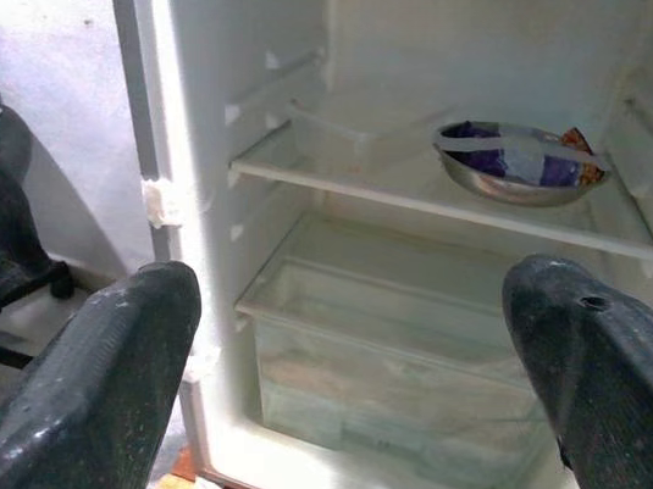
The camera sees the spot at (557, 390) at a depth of 8.3 centimeters.
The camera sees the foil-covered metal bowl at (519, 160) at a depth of 44.7 centimeters.
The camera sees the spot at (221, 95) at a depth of 44.2 centimeters.
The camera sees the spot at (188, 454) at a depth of 68.2 centimeters.
